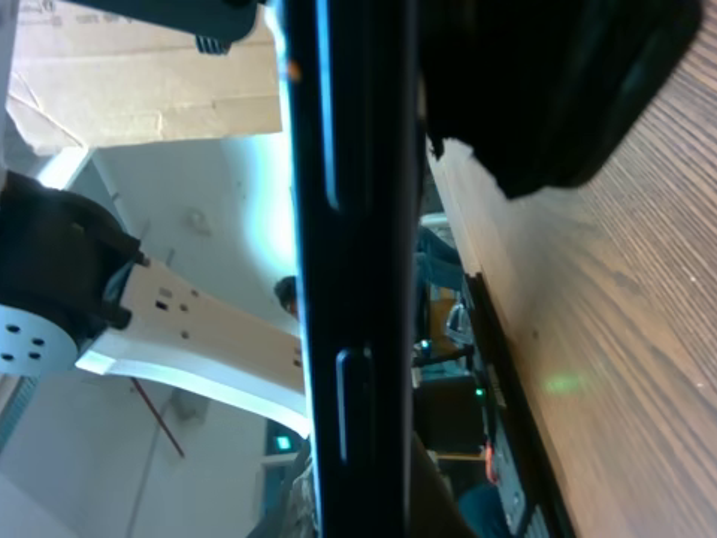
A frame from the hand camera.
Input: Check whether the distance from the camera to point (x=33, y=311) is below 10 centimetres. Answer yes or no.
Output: no
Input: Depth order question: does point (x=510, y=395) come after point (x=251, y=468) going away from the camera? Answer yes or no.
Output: no
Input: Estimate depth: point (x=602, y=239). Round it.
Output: 25 centimetres
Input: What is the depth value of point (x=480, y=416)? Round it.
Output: 43 centimetres
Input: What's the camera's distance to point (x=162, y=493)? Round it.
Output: 444 centimetres
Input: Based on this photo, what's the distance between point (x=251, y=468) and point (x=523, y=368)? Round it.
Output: 475 centimetres
